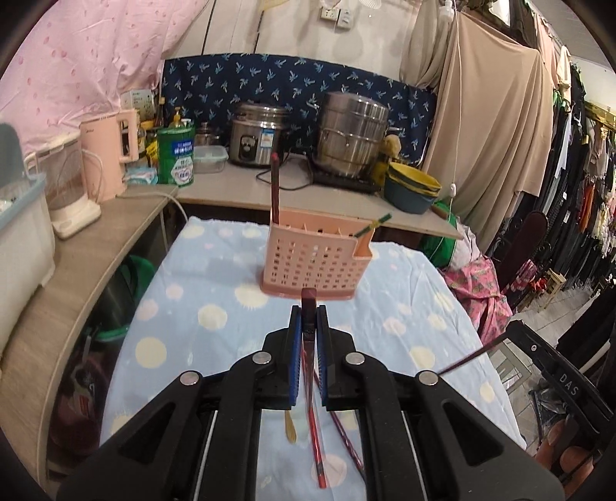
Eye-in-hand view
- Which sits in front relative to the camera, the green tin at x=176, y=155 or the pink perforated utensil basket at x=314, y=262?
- Of the pink perforated utensil basket at x=314, y=262 and the green tin at x=176, y=155, the one nearer the lens is the pink perforated utensil basket.
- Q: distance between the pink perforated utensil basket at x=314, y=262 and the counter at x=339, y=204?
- The segment joining the pink perforated utensil basket at x=314, y=262 and the counter at x=339, y=204 has a length of 17.2 in.
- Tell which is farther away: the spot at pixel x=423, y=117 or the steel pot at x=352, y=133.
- Between the steel pot at x=352, y=133 and the spot at pixel x=423, y=117, the one that lies farther from the camera is the spot at pixel x=423, y=117.
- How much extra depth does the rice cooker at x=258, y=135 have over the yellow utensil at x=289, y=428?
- How much farther the rice cooker at x=258, y=135 is than the yellow utensil at x=289, y=428 from the camera: 22.6 in.
